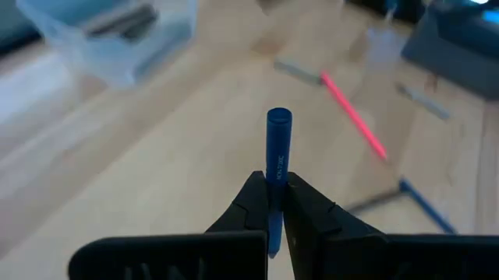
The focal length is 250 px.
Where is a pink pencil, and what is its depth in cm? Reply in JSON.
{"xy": [335, 90], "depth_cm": 38.1}
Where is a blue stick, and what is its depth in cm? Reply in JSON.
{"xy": [279, 117], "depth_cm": 8.3}
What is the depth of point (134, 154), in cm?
28.7
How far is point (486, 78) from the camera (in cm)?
39.7
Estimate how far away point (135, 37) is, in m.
0.386
